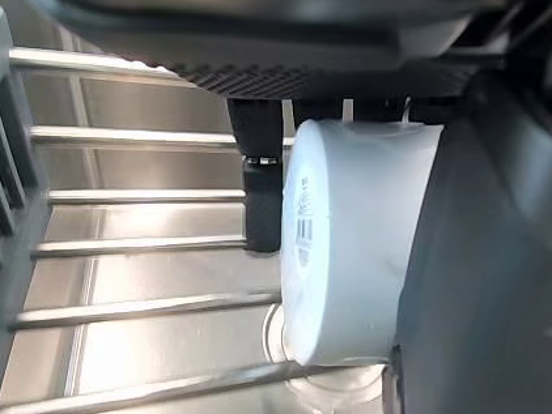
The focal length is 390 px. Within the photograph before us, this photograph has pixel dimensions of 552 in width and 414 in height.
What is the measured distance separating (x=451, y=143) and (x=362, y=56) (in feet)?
0.062

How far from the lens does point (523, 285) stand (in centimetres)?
4.5

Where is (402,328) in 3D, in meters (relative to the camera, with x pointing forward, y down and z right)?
(0.073, 0.024, 0.025)

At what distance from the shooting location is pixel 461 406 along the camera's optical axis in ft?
0.197

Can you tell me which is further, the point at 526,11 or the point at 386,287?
the point at 386,287

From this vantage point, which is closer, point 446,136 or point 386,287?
point 446,136

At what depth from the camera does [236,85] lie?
80 mm

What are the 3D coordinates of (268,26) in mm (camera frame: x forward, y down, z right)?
(50, -22, -1)

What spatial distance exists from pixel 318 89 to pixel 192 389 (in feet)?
0.420

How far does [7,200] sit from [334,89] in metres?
0.139

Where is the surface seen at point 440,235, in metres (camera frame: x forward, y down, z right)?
(0.059, 0.005, 0.026)

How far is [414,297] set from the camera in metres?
0.068

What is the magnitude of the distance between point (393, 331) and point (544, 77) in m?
0.058

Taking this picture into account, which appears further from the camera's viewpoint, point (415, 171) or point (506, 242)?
point (415, 171)

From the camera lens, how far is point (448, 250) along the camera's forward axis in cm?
5.7

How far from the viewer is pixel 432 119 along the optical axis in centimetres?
9.6

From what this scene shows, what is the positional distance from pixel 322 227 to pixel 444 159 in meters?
0.034

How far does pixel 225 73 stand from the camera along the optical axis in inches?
2.87

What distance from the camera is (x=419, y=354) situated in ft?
0.218

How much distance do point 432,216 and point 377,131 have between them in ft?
0.121

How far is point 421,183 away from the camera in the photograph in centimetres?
8.3
